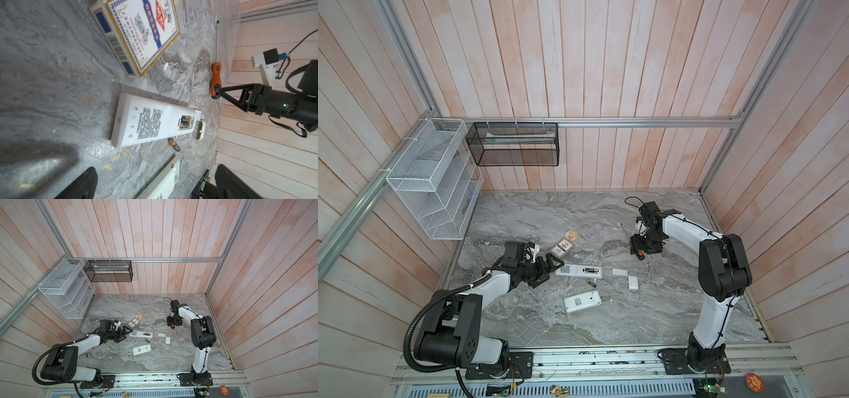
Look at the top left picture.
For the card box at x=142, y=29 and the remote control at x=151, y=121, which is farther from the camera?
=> remote control
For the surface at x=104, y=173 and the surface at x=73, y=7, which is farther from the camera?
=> surface at x=104, y=173
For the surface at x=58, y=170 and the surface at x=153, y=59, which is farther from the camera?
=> surface at x=153, y=59
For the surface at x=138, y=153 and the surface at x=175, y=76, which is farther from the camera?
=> surface at x=175, y=76
